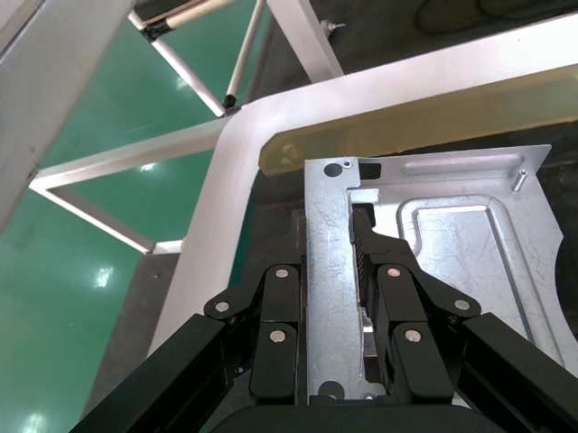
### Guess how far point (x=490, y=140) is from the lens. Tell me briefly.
In this image, the depth of point (x=490, y=140) is roughly 22.9 centimeters.

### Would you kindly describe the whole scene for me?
A black gripper is positioned around a silvery sheet-metal part with holes and pressed ridges. Around it are a pale frame with a curved corner, a yellowish-tan strip and dark surfaces. A shiny green floor and some thin pale bars can be seen at the left.

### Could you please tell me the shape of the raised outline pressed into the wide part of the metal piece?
It looks like a rectangle with rounded or angled corners.

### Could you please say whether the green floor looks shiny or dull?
Shiny, with bright reflections.

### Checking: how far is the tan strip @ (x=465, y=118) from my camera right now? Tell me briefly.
The tan strip @ (x=465, y=118) has a depth from the camera of 24.4 centimeters.

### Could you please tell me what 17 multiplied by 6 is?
17 multiplied by 6 is 102.

